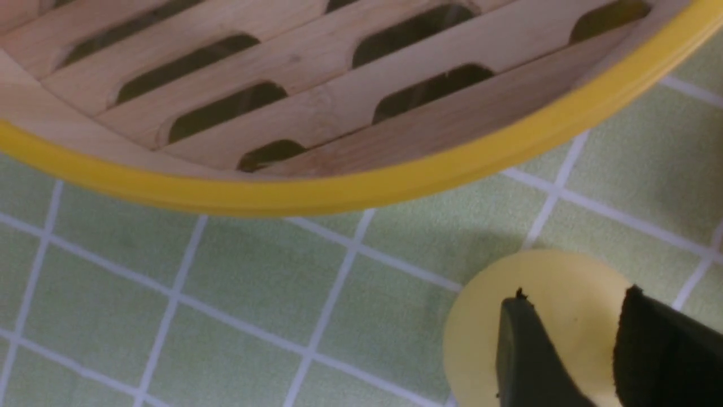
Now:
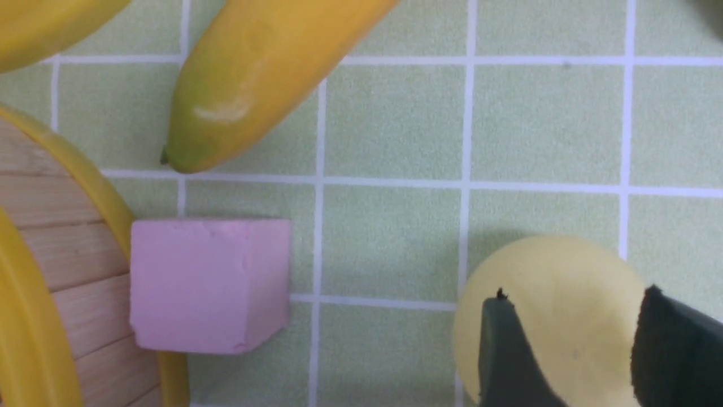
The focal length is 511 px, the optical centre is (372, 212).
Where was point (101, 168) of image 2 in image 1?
out of view
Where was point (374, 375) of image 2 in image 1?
out of view
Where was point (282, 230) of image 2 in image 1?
out of view
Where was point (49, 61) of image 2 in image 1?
out of view
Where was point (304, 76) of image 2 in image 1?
out of view
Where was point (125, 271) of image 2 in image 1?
out of view
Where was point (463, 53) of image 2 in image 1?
out of view
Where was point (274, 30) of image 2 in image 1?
out of view
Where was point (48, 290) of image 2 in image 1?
out of view
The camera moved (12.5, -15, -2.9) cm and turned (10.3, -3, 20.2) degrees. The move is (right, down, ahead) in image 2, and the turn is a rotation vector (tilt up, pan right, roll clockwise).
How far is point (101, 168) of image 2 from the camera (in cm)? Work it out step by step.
In image 1: out of view, so can't triangulate
Depth ~ 18.3 cm
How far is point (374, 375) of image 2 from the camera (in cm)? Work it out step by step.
In image 1: out of view, so can't triangulate
Depth ~ 17.0 cm
